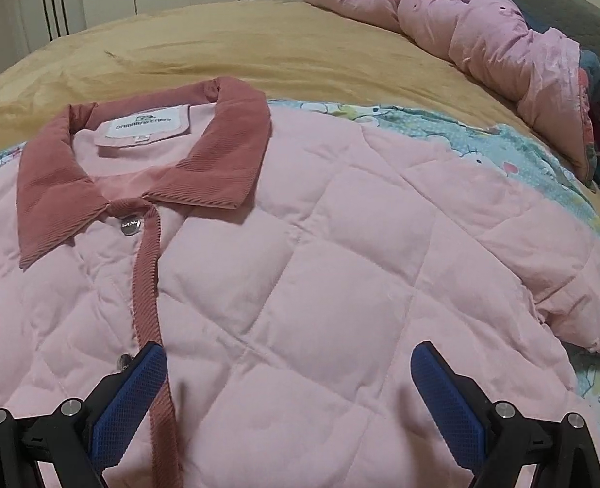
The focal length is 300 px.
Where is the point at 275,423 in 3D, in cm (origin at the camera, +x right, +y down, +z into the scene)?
(-1.0, 7.9, 11.5)

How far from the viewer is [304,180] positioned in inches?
7.90

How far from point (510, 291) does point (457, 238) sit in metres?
0.051

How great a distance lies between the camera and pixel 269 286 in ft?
0.510

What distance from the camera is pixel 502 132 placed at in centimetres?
38.9

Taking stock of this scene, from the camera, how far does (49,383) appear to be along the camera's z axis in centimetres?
10.5

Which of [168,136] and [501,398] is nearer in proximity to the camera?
[501,398]

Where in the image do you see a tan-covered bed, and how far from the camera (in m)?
[198, 47], 0.475 m

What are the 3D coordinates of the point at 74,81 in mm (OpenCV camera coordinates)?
(-416, -318, 379)

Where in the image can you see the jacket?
(288, 255)

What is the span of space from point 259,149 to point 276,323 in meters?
0.125

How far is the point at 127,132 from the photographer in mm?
225

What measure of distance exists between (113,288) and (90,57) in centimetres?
73.5

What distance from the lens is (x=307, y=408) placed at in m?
0.121

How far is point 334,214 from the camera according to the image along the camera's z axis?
186mm

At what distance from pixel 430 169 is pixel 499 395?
17.2 centimetres

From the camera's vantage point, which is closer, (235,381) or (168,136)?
(235,381)

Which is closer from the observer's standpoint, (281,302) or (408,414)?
(408,414)

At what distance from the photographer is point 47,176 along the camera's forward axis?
165mm
